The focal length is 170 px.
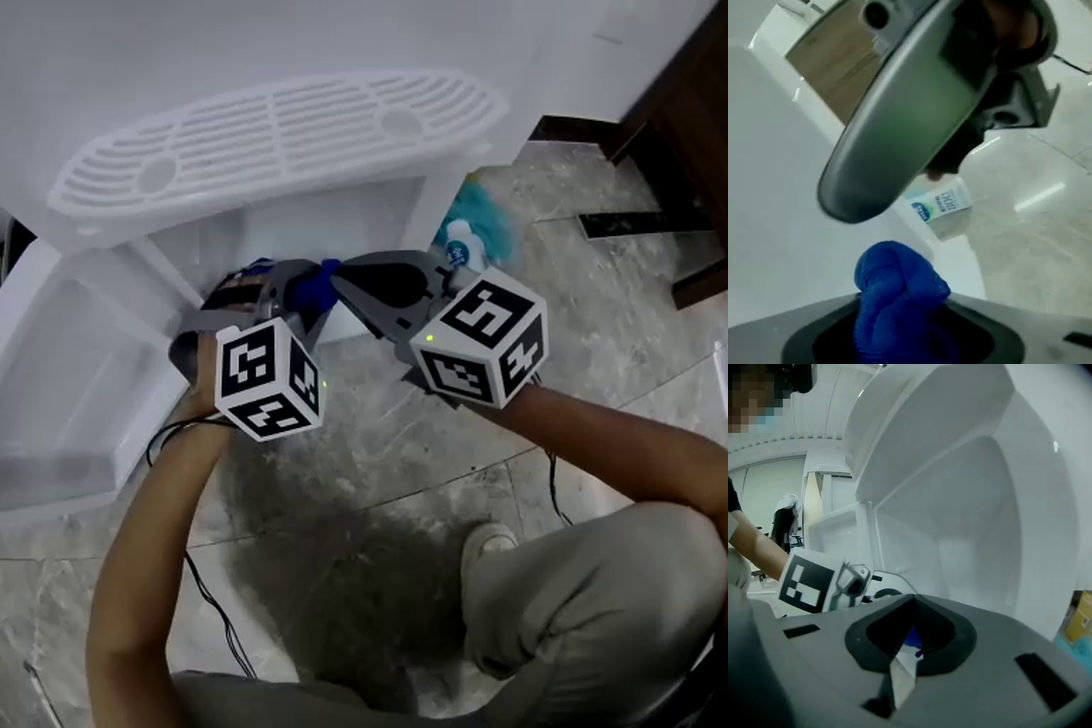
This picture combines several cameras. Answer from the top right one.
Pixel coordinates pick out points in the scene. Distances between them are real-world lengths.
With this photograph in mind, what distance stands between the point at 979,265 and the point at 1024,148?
1.068 feet

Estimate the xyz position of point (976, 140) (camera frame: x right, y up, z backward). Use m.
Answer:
(0.052, 0.034, -0.130)

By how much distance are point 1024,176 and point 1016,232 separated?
14.0cm

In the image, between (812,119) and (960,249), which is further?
(960,249)

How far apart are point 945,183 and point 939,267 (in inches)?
6.90

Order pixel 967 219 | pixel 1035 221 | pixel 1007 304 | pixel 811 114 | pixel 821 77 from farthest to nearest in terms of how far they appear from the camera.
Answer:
pixel 821 77
pixel 967 219
pixel 1035 221
pixel 1007 304
pixel 811 114

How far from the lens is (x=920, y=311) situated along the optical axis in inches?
2.82

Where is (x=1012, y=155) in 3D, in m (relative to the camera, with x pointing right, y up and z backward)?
(0.255, 0.072, -0.391)

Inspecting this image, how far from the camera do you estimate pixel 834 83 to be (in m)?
0.67

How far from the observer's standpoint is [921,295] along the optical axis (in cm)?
7.8

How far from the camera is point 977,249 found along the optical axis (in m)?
0.25

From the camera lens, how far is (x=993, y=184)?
35.1 cm

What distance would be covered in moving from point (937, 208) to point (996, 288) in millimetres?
184

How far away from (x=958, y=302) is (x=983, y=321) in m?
0.02

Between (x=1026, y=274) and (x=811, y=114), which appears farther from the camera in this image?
(x=1026, y=274)

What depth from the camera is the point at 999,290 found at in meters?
0.18

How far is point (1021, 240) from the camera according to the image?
225mm

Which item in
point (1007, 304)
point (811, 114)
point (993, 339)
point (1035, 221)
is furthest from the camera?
point (1035, 221)

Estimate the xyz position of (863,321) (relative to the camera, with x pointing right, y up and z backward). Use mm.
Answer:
(-22, -67, -61)

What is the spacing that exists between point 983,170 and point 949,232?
0.623 feet

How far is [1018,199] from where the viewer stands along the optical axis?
285 mm

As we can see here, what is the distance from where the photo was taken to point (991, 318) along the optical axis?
58 mm

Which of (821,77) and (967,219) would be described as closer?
(967,219)
